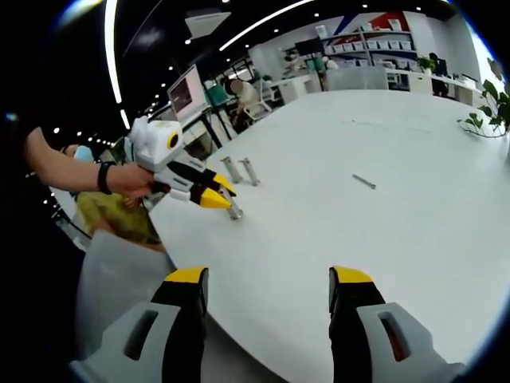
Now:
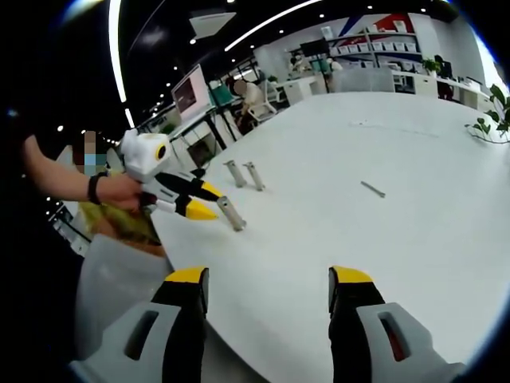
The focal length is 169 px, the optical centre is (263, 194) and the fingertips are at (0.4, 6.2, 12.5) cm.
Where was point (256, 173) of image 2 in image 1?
[251, 169]
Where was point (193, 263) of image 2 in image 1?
[193, 262]
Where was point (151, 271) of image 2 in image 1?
[152, 267]
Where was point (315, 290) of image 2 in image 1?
[314, 288]
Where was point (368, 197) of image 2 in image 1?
[362, 191]
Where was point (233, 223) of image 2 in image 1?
[232, 218]
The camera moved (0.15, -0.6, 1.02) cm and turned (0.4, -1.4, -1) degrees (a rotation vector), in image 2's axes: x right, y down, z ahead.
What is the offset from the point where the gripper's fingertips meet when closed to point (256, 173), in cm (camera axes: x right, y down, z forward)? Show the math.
Match in image 1: (251, 169)
Lens distortion: small
Corrected for the turn = (251, 169) rotated by (-0.4, 1.4, 1) degrees = (256, 170)
Disparity in y = 170 - 173 = -3 px, too small to triangulate
Depth by eye ~ 32.7 cm
Right of the camera = (x - centre x) * depth / focal length = (256 - 263) * 32.7 / 169 = -1.4 cm
Down from the camera = (y - centre y) * depth / focal length = (173 - 194) * 32.7 / 169 = -4.1 cm
Offset = (right, down, depth) - fingertips = (-1.4, -4.1, 32.7) - (0.4, 6.2, 12.5) = (-1.8, -10.3, 20.2) cm
Between the fingers? no
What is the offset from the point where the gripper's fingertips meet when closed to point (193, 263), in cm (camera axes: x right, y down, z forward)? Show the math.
Match in image 1: (193, 262)
Lens distortion: too large to triangulate
Depth by eye ~ 25.7 cm
Right of the camera ~ -12.2 cm
Down from the camera ~ 11.9 cm
Offset = (right, down, depth) - fingertips = (-12.2, 11.9, 25.7) - (0.4, 6.2, 12.5) = (-12.6, 5.7, 13.2) cm
Between the fingers? no
